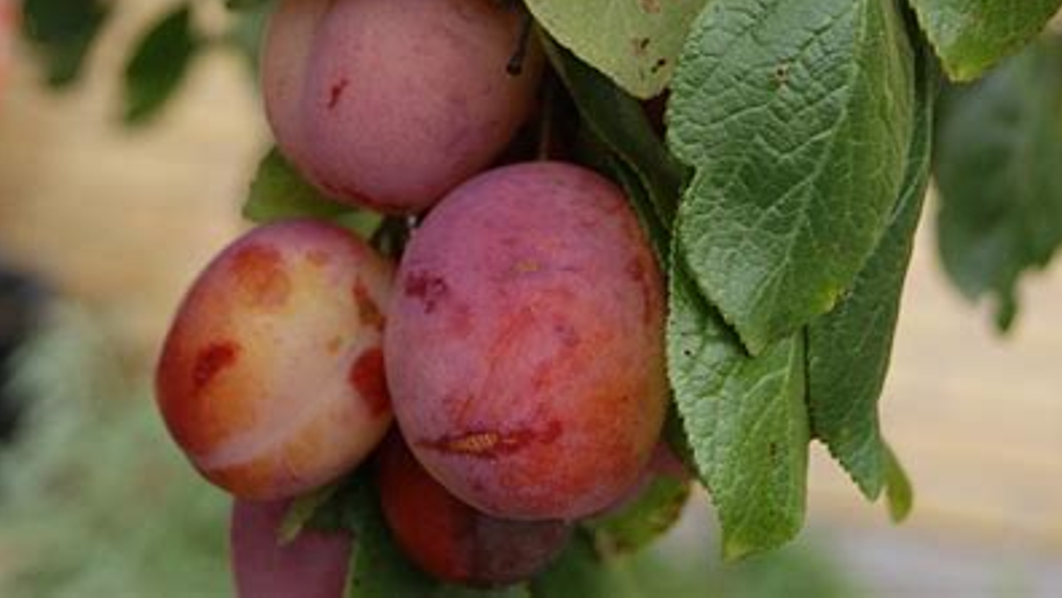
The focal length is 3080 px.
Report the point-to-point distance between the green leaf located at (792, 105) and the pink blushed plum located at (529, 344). Around 5.0 cm.
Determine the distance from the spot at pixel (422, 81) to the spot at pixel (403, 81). Around 0.3 cm.
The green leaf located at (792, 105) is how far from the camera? Around 42.2 cm.
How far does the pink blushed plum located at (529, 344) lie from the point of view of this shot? Around 43.1 cm.
